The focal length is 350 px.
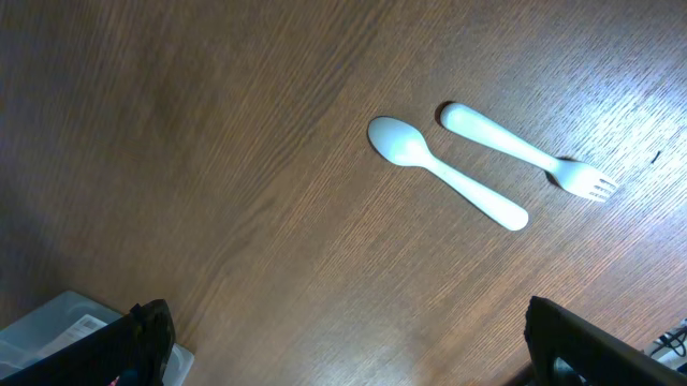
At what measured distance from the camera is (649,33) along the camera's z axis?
24.8 cm

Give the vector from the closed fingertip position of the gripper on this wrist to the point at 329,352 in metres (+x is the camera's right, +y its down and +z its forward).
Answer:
(-0.012, 0.141, 0.284)

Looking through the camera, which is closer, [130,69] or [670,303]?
[130,69]

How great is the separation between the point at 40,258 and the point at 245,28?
34.2 centimetres

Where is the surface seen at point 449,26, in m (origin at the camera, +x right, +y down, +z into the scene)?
(0.082, -0.124, 0.260)

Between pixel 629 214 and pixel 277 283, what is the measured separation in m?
0.325

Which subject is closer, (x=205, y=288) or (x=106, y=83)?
(x=106, y=83)

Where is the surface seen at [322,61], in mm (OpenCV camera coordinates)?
(-14, -104, 278)

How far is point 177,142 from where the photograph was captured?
0.314m

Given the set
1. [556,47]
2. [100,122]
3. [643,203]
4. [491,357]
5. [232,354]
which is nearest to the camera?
[556,47]

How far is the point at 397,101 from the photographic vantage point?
282 millimetres

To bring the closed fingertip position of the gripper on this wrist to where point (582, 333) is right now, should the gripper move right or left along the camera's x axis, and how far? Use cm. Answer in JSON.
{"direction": "right", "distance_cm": 5.1}

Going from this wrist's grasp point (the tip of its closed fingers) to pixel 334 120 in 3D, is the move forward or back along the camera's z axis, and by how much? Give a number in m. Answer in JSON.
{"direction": "forward", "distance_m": 0.198}

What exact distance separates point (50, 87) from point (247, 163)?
0.621 feet

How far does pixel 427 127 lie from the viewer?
286mm

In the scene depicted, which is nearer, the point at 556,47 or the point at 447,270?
the point at 556,47

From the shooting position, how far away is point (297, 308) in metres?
0.363

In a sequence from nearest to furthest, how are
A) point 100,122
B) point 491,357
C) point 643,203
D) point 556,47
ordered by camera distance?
point 556,47, point 643,203, point 100,122, point 491,357

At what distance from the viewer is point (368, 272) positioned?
33.9 centimetres

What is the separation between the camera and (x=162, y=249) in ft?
1.168

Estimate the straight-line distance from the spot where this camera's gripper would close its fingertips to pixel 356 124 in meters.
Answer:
0.217

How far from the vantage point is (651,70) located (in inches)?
10.06

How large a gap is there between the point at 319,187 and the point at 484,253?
16.3 cm

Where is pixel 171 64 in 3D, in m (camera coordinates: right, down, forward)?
(-0.142, -0.107, 0.291)

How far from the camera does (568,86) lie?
265 millimetres

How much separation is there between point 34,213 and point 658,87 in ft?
1.884

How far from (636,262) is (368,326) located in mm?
253
